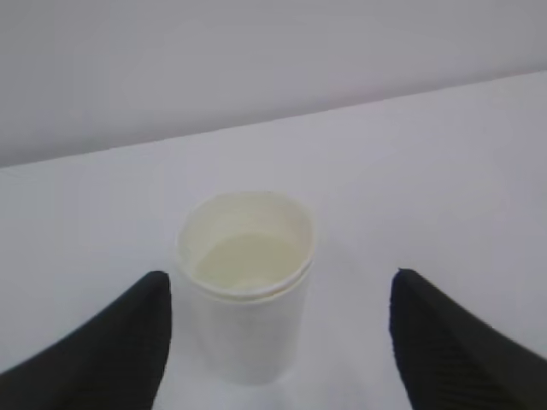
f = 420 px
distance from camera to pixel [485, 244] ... 30 cm
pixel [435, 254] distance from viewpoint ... 30 cm
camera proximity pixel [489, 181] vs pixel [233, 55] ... pixel [489, 181]
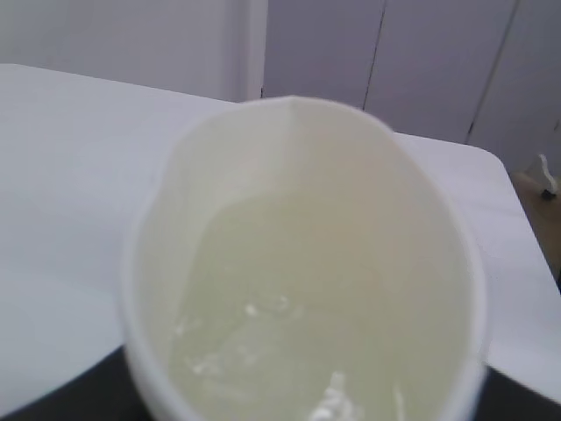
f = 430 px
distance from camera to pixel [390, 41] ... 141 cm
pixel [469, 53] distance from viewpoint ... 146 cm
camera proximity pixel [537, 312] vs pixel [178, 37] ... pixel [537, 312]
